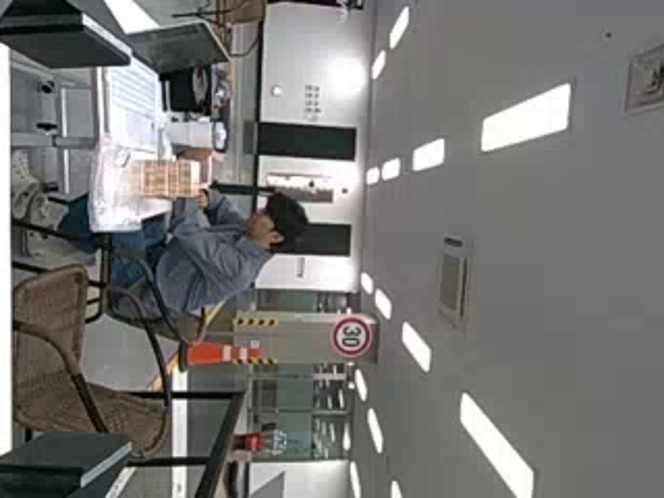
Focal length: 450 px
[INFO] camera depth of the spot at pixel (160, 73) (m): 1.5
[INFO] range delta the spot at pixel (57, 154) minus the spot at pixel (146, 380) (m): -1.6
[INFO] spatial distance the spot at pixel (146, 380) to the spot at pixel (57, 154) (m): 2.2
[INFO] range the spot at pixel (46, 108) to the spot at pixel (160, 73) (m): 1.0
